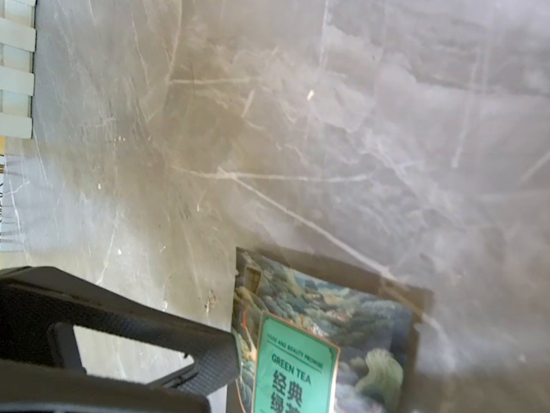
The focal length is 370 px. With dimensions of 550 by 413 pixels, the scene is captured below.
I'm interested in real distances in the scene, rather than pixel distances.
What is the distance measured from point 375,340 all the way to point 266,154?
0.078 meters

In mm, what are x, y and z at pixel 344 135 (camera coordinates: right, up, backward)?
(24, 21, -123)

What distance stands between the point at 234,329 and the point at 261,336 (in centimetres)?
1.8

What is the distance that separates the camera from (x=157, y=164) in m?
0.214

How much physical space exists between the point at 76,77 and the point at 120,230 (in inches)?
5.27

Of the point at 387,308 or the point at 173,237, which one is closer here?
the point at 387,308

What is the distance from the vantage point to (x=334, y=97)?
12.7 cm

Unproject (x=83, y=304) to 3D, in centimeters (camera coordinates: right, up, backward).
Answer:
(-6.6, -3.3, -13.7)

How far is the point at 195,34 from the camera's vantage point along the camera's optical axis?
7.46 inches

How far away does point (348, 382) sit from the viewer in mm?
117

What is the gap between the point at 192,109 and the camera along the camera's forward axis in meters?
0.190

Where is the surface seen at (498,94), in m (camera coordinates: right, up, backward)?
(0.056, 0.026, -0.089)

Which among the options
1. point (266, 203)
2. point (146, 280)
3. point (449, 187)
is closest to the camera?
point (449, 187)

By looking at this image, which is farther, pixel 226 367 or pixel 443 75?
pixel 226 367

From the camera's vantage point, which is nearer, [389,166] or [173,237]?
[389,166]

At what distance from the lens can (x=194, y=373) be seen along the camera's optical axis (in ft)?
0.448

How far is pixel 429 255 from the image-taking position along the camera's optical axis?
10.0 cm

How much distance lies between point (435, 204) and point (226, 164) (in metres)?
0.097

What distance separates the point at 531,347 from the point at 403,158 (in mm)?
57

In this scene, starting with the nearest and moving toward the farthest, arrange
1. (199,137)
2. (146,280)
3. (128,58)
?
1. (199,137)
2. (146,280)
3. (128,58)

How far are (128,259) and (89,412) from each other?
0.153 metres

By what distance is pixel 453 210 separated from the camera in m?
0.095

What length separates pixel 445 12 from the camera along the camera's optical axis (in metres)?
0.100
